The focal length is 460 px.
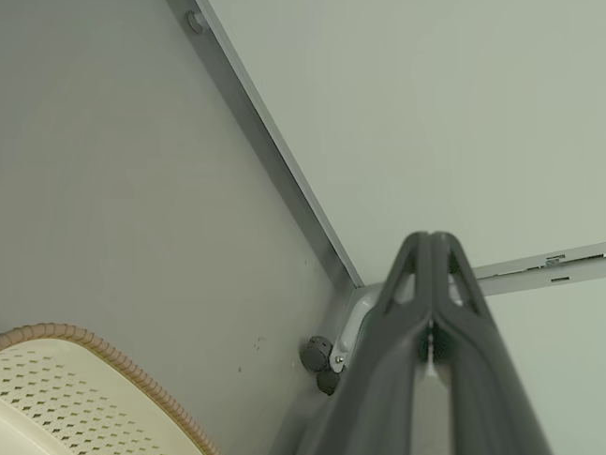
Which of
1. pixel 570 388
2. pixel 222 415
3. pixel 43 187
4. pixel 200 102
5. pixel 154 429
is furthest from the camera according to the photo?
pixel 570 388

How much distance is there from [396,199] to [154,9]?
0.494 m

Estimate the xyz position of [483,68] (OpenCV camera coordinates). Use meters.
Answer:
(0.272, -0.244, 0.663)

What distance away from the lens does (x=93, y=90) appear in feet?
2.166

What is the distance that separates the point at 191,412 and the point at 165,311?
0.139 m

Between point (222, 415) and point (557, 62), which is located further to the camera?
point (222, 415)

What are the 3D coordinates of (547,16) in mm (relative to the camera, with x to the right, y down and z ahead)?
(340, -302, 590)

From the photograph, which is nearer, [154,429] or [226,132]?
[154,429]

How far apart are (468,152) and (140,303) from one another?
53.8 cm

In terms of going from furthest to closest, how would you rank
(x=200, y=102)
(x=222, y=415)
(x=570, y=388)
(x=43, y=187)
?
1. (x=570, y=388)
2. (x=200, y=102)
3. (x=222, y=415)
4. (x=43, y=187)

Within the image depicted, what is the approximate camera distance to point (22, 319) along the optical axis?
0.536 meters

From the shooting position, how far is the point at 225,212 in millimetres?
811

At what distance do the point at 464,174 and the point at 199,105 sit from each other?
45.8 cm

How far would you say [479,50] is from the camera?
65.0cm

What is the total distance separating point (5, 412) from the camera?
47.7 centimetres

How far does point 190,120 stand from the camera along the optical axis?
2.596 feet

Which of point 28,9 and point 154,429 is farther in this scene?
point 28,9

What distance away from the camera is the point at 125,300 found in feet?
2.074

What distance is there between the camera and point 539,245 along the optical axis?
0.800 metres

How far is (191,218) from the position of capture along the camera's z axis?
0.750m

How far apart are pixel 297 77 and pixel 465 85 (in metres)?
0.276

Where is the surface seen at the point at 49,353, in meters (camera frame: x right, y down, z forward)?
(-0.200, 0.101, 0.424)

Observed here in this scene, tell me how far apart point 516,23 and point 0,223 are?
2.206 ft
